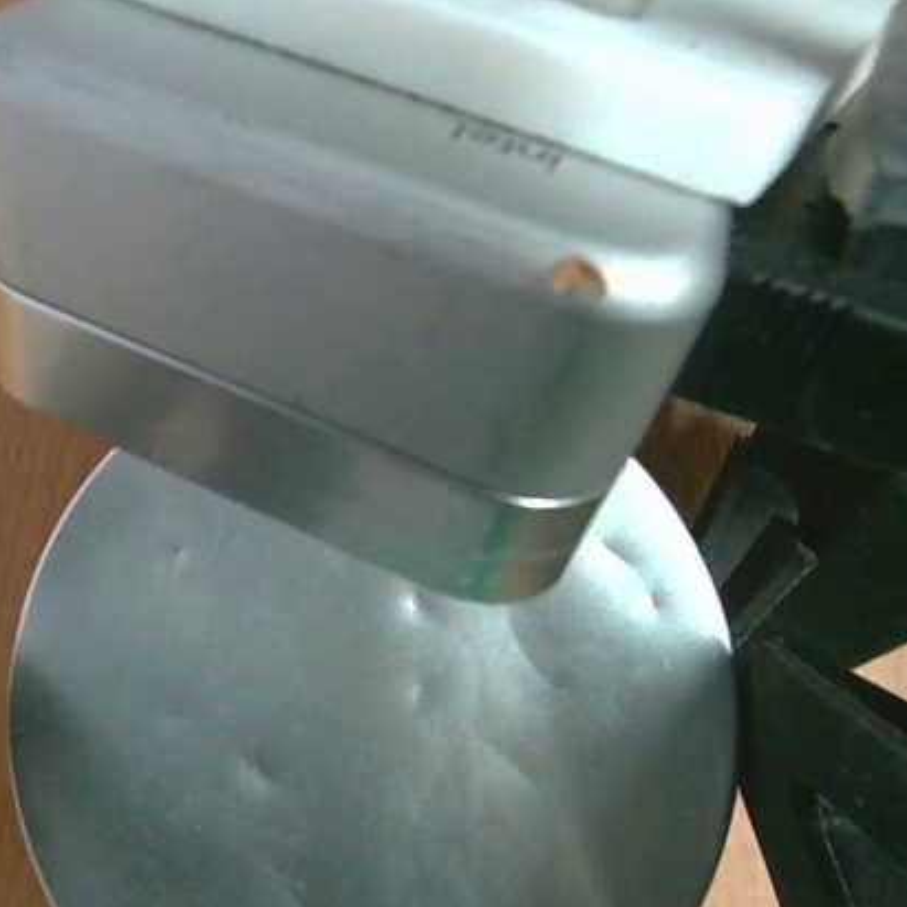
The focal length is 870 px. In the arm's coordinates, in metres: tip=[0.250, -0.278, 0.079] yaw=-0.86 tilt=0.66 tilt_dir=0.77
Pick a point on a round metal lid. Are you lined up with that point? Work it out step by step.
Round metal lid: pixel (261, 727)
Going straight down, the gripper lands at: (340, 698)
Gap right in the image ≈ -0.008 m
Gap up in the image ≈ -0.003 m
Image right, in the arm's axes = (cos(yaw), sin(yaw)) = (cos(-0.86), sin(-0.86)) = (0.652, -0.758)
Image up, in the arm's axes = (-sin(yaw), cos(yaw)) = (0.758, 0.652)
Move = gap right * image right + gap up * image up = -0.008 * (0.652, -0.758) + (-0.003) * (0.758, 0.652) = (-0.007, 0.004) m
Goal = tip + move = (0.250, -0.278) + (-0.007, 0.004) = (0.243, -0.274) m
Distance to move = sqrt((-0.007)^2 + 0.004^2) = 0.008 m
Lined up (within 0.02 m)? 0.008 < 0.02, so yes
